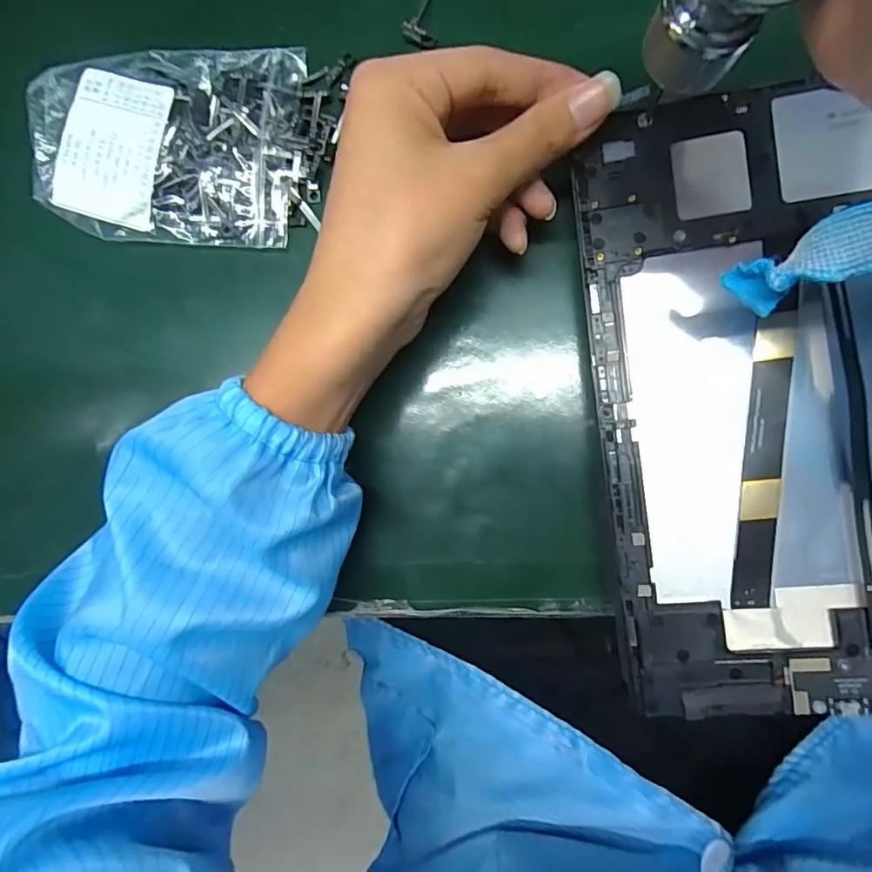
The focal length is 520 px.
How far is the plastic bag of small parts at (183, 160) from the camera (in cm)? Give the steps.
Opposite edges: (31, 151), (302, 151)
Physical size: about 13.4 cm
Size in the image = 302 - 31 = 271 px
Depth = focal length * physical size / size in the image = 520 * 13.4 / 271 = 25.7 cm
